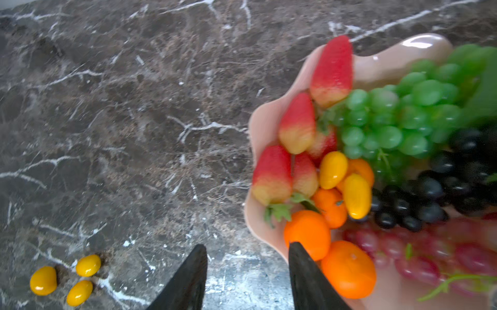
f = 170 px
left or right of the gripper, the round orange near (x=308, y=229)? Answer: Measured against the claw, the round orange near (x=308, y=229) lies right.
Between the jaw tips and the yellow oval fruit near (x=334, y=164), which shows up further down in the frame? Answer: The jaw tips are further down in the frame.
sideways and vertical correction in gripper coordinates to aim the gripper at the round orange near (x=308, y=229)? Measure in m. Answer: To line the gripper up with the round orange near (x=308, y=229) in its own frame, it should move 0.056 m right and 0.041 m down.
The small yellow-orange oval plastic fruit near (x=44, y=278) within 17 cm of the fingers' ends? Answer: Nope.
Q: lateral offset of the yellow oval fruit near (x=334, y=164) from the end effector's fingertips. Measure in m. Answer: Compared with the fingertips, the yellow oval fruit near (x=334, y=164) sits off to the side by 0.088 m right.
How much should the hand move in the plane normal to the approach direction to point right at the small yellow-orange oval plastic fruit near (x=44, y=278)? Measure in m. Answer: The in-plane displacement from the gripper axis to the small yellow-orange oval plastic fruit near (x=44, y=278) amounts to 0.314 m left and 0.195 m down.
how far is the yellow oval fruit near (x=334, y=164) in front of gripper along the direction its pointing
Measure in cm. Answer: The forward offset of the yellow oval fruit near (x=334, y=164) from the gripper's fingertips along the gripper's axis is 9.0 cm.
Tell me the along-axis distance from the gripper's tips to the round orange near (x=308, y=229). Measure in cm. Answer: In the gripper's forward direction, the gap from the tips to the round orange near (x=308, y=229) measures 5.0 cm.
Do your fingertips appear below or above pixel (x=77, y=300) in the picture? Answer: In the picture, the fingertips are above pixel (x=77, y=300).
